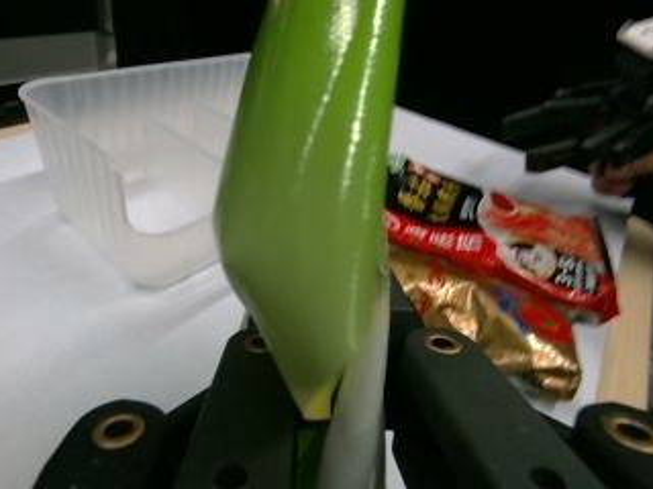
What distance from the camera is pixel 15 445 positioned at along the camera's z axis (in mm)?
189

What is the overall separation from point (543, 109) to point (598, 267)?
0.607ft

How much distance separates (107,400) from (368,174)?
212 mm

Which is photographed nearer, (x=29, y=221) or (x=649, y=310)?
(x=29, y=221)

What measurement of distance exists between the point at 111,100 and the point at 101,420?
1.045ft

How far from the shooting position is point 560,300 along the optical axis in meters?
0.32

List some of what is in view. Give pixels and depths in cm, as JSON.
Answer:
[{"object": "pouch", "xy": [317, 192], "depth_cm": 6.2}]

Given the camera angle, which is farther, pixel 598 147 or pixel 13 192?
pixel 598 147

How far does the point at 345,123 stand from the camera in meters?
0.06

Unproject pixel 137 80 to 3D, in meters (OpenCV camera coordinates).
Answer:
(-0.145, -0.126, 0.326)

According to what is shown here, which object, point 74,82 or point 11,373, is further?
point 74,82

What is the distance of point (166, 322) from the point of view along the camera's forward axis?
10.30 inches

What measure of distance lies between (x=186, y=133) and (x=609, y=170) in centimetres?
39.7

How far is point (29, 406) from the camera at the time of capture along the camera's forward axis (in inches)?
7.99

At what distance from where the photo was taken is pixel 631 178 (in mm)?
443

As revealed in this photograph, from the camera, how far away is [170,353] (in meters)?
0.25

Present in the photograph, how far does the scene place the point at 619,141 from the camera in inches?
15.27

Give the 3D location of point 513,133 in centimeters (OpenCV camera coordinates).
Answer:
(18.4, -11.1, 45.9)
